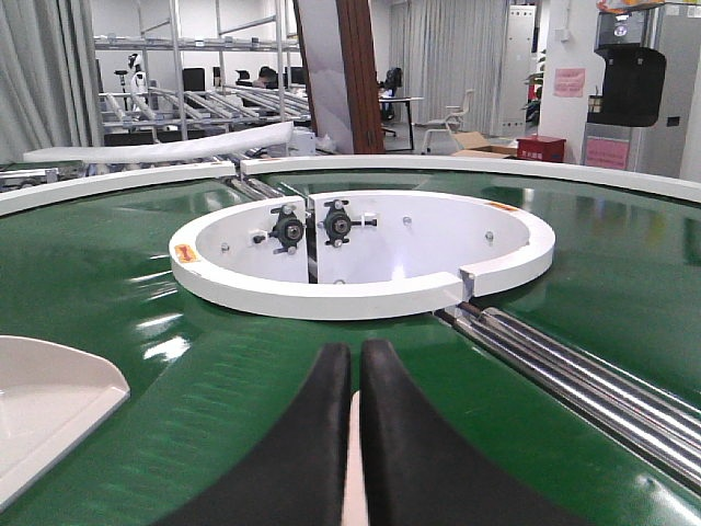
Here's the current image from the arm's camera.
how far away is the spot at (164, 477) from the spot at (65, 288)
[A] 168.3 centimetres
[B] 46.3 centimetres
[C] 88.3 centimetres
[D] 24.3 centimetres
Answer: [B] 46.3 centimetres
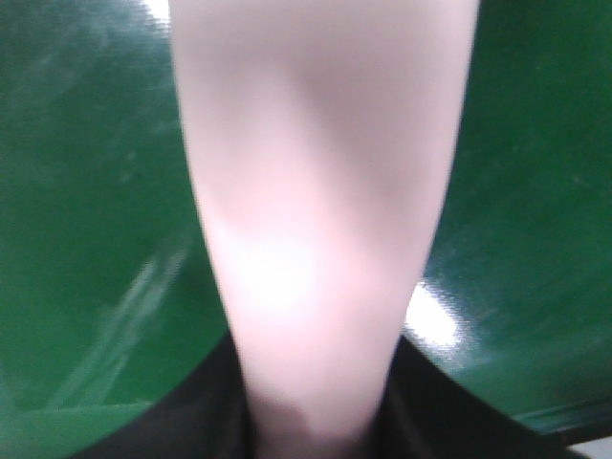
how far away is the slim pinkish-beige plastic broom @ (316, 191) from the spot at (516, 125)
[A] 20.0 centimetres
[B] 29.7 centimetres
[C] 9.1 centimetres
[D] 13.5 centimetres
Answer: [C] 9.1 centimetres
